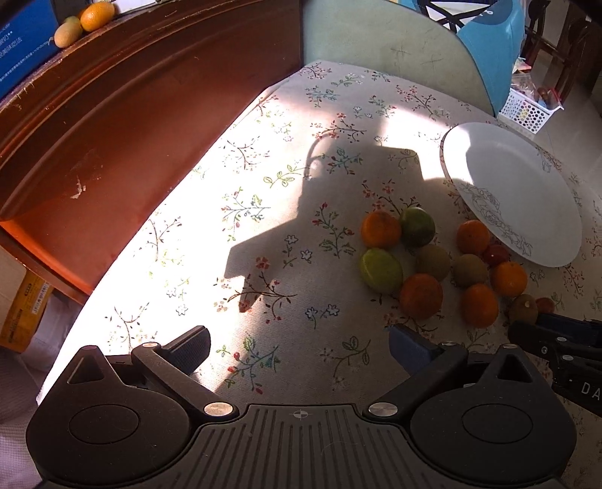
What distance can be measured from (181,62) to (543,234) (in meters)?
0.394

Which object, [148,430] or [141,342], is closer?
[148,430]

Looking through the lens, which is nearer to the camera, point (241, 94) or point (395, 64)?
point (241, 94)

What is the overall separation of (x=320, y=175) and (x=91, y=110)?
0.679 feet

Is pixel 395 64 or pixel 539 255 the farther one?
pixel 395 64

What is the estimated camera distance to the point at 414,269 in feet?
0.685

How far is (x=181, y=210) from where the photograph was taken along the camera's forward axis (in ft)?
0.784

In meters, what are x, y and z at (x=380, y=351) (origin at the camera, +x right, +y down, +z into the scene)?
(0.054, 0.062, 0.180)

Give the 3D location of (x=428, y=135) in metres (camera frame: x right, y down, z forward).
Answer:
(0.147, -0.145, 0.281)

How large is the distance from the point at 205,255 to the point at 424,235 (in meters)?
0.173

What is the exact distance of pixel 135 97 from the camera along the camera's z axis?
0.550ft

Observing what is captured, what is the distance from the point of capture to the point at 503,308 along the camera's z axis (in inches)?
7.42

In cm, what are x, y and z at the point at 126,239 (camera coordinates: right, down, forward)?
(-16.7, -2.0, 22.9)

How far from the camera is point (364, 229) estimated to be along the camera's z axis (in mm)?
208

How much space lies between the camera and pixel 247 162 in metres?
0.268

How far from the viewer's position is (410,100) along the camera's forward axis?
12.35 inches

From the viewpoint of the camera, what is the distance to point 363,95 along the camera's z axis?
1.048 feet

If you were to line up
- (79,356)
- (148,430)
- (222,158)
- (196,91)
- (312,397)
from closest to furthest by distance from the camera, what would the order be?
(148,430)
(79,356)
(312,397)
(196,91)
(222,158)

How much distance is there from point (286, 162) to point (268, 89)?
0.476 ft

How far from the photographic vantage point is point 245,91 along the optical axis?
293mm

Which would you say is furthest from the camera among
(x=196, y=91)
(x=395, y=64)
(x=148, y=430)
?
(x=395, y=64)

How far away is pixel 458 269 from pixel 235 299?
0.171 m

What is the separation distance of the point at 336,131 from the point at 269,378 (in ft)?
0.831
